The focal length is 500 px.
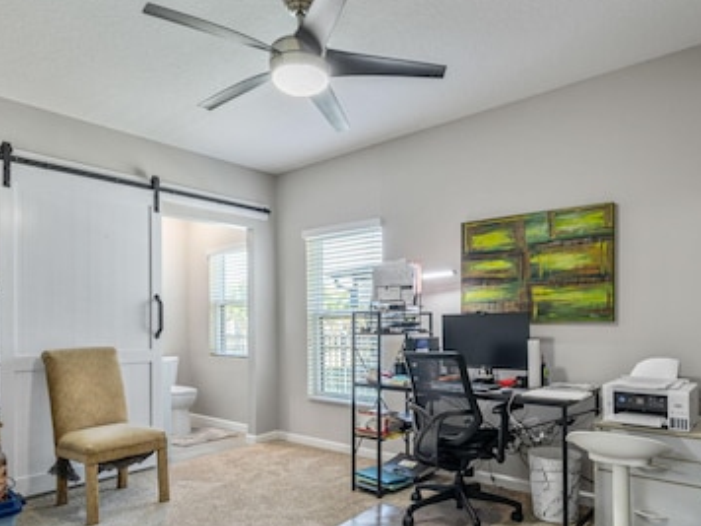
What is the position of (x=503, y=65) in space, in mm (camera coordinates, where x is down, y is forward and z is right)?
(-1179, 3147, 936)

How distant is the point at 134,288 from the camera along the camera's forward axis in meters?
4.19

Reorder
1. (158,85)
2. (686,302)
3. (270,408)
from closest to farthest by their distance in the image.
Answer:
(686,302), (158,85), (270,408)

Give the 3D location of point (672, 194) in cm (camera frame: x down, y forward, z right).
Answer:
(-39, 294, 190)

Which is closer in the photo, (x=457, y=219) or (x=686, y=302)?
(x=686, y=302)

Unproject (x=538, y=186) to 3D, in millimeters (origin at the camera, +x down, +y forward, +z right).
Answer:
(-513, 3477, 1304)

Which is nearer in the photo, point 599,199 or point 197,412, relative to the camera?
point 599,199

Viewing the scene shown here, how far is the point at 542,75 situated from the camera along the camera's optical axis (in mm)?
3266

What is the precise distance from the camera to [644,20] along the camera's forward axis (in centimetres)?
267

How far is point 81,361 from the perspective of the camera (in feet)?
11.8

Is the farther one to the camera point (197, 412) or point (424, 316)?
point (197, 412)

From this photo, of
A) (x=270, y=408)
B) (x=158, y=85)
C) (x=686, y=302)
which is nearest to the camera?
(x=686, y=302)

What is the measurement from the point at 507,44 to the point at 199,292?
439 cm

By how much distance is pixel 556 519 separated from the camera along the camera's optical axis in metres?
2.78

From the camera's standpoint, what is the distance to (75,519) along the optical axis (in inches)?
120

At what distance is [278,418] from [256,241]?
6.00 feet

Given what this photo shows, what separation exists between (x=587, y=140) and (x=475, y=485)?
2354 mm

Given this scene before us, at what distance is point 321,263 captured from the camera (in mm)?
4871

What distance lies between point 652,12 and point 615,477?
89.6 inches

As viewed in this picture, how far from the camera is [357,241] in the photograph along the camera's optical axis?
4569mm

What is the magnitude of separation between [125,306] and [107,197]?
86cm

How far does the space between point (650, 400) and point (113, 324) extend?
3.80m

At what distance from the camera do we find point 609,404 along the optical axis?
260cm
